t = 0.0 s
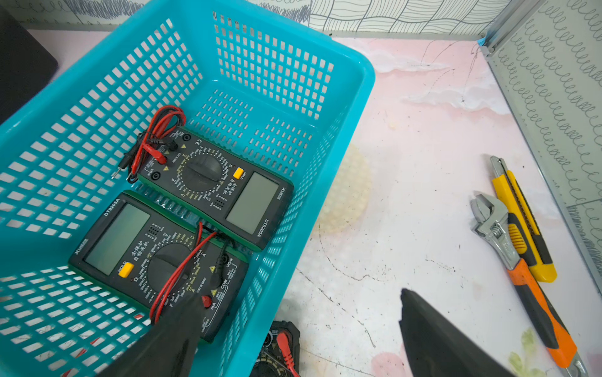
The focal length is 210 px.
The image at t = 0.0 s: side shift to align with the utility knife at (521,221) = right: 287 mm
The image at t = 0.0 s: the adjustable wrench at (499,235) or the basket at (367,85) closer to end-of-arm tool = the basket
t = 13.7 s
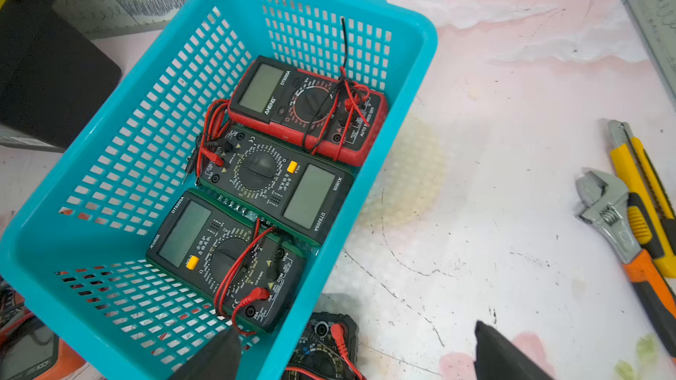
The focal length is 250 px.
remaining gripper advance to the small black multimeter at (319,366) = 73 mm
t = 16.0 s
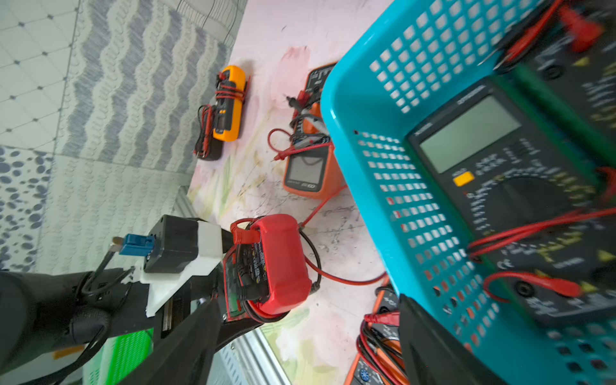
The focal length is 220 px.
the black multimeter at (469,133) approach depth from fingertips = 123 mm
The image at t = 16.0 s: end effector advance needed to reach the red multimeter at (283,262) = 73 mm
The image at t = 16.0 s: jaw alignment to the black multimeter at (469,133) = right: 140 mm, then up: 45 mm
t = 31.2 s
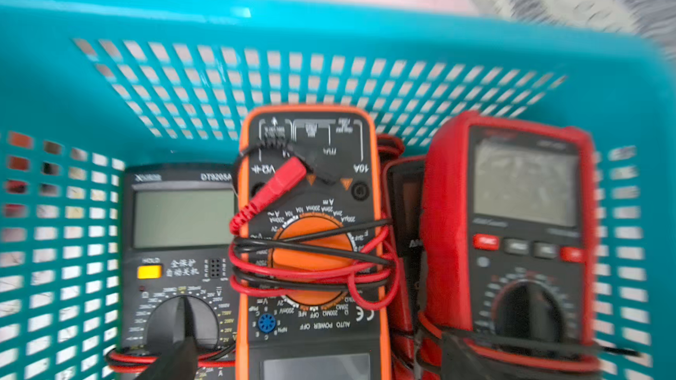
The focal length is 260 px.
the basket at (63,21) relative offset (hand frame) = left: 105 mm, then up: 103 mm, then forward: 65 mm
